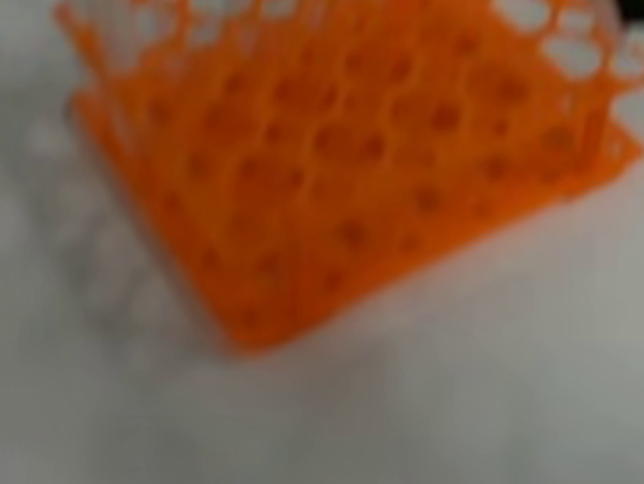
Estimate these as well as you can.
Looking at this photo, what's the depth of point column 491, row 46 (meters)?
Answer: About 0.53 metres.
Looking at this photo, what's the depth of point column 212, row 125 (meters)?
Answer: About 0.48 metres.
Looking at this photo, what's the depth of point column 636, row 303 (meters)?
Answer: About 0.50 metres.
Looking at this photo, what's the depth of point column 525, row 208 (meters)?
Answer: About 0.52 metres.
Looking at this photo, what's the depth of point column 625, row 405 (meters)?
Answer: About 0.46 metres.
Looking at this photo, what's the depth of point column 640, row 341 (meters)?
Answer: About 0.48 metres.
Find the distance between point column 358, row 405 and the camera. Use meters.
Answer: About 0.45 metres.
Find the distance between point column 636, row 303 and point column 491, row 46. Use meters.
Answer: About 0.12 metres.
